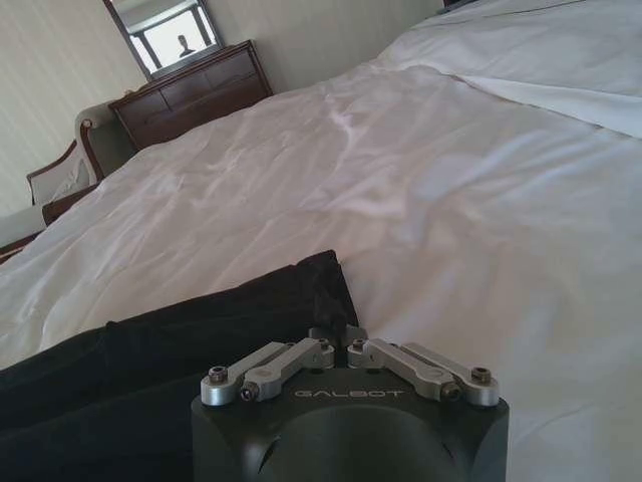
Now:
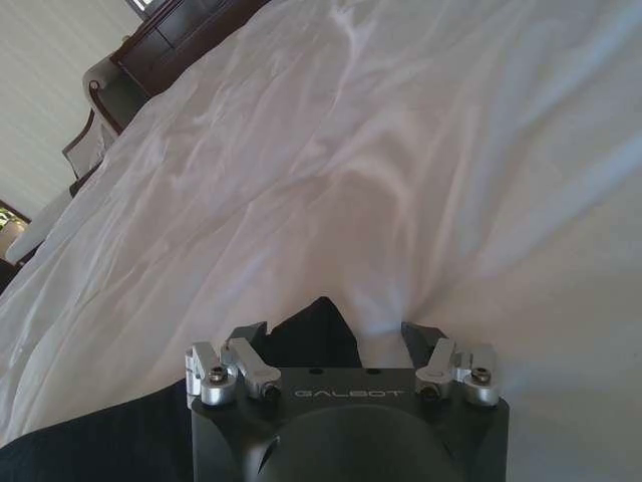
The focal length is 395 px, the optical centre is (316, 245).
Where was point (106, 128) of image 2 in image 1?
[85, 163]
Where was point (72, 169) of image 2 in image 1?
[31, 194]
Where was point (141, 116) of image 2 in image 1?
[142, 157]
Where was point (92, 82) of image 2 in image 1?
[86, 121]
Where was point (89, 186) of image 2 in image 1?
[88, 202]
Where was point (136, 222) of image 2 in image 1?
[159, 226]
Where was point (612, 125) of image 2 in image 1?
[489, 195]
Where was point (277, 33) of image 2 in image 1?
[284, 119]
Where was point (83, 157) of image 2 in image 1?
[49, 185]
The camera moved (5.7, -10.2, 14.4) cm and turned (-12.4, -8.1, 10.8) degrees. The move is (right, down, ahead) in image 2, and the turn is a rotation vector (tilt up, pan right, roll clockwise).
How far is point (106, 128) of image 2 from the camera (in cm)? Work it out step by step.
Same point in image 1: (85, 163)
Lens distortion: small
Corrected for the turn = (85, 163) rotated by (12.4, 8.1, -10.8) degrees = (125, 119)
Disparity in x = 125 - 106 = 19 px
Pixels from centre = 125 - 316 = -191 px
Depth = (focal length * move right - pixels from centre * move ahead) / disparity = (395 * 5.7 - (-191) * 14.4) / 19 = (2251.5 - (-2750.4)) / 19 = 5001.9 / 19 = 263.3 cm
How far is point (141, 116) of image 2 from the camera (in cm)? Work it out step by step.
Same point in image 1: (142, 157)
Lens distortion: small
Corrected for the turn = (142, 157) rotated by (12.4, 8.1, -10.8) degrees = (175, 100)
Disparity in x = 175 - 141 = 34 px
Pixels from centre = 175 - 316 = -141 px
Depth = (focal length * move right - pixels from centre * move ahead) / disparity = (395 * 5.7 - (-141) * 14.4) / 34 = (2251.5 - (-2030.4)) / 34 = 4281.9 / 34 = 125.9 cm
